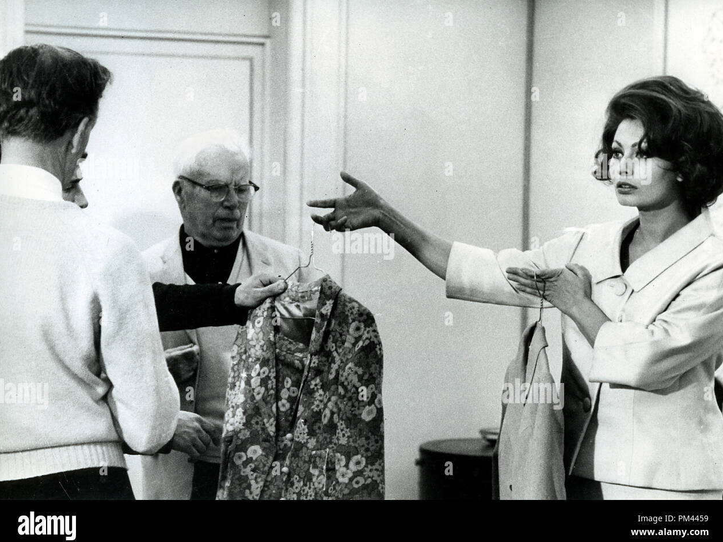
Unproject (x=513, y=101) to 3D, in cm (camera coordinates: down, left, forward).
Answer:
(-55, -49, 272)

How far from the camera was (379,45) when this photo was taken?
2680mm

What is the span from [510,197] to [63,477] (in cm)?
158

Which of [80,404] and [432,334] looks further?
[432,334]

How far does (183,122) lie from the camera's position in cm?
260

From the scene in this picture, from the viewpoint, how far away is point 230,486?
2.30m

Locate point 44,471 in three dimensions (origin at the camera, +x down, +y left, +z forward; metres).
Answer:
(0.54, 0.86, 2.28)

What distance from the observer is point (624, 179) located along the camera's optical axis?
249 centimetres

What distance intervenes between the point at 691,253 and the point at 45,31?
6.66 ft

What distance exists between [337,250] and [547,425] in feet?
2.75

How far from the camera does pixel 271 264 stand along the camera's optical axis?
2600 mm

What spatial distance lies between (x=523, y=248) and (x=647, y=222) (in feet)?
1.31

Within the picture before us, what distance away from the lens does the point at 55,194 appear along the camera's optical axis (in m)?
2.31

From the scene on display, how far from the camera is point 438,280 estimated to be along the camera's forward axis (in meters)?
2.72

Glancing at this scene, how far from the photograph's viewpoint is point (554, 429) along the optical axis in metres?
2.36

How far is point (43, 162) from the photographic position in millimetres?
2307

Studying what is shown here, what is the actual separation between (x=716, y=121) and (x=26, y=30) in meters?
2.09

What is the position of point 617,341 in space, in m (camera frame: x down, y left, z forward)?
(0.20, -0.70, 2.32)

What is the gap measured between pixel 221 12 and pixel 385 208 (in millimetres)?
809
